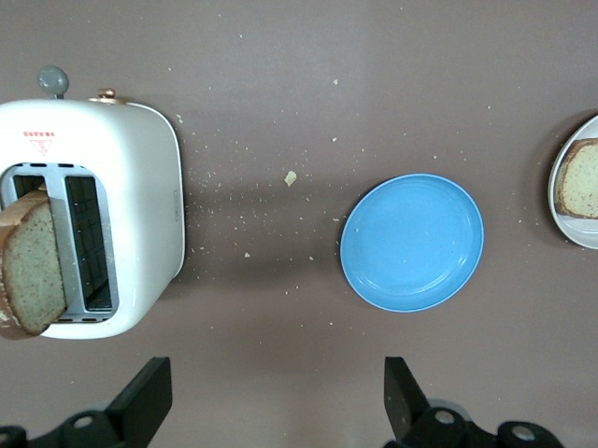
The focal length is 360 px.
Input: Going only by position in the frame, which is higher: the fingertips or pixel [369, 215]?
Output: pixel [369, 215]
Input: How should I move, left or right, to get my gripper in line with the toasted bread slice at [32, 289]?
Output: left
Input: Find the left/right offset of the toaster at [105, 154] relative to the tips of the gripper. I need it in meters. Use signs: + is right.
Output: -0.15
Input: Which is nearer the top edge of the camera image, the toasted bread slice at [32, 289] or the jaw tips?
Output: the toasted bread slice at [32, 289]
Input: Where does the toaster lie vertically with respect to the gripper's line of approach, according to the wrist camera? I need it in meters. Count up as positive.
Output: +0.11
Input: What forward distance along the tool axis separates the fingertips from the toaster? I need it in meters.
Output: 0.15
